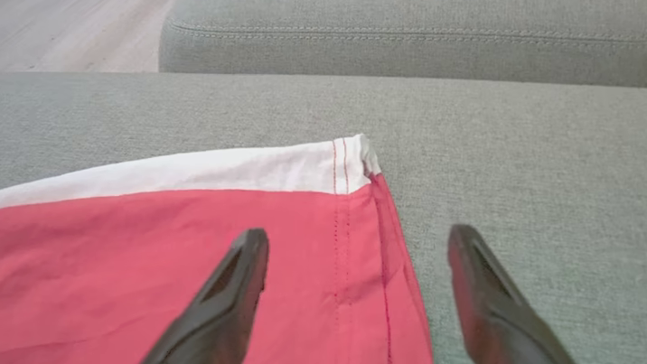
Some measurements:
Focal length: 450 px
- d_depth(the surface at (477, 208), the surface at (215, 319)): 11 centimetres
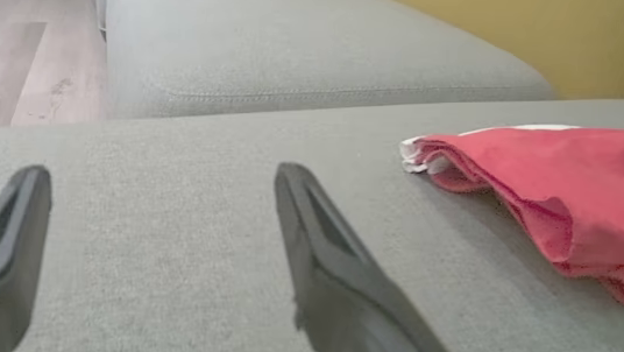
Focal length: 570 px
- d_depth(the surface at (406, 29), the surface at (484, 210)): 52 centimetres
